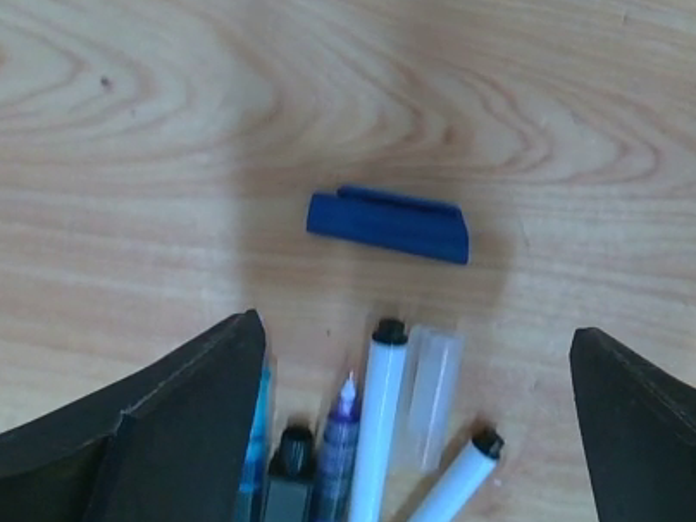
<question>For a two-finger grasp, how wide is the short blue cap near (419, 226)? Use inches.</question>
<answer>approximately 0.5 in</answer>
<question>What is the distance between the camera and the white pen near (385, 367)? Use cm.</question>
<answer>approximately 17.9 cm</answer>
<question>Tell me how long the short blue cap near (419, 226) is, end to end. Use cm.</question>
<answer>approximately 4.0 cm</answer>
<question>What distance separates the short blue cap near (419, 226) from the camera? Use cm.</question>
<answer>approximately 17.0 cm</answer>
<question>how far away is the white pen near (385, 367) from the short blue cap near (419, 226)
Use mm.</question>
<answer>approximately 39 mm</answer>
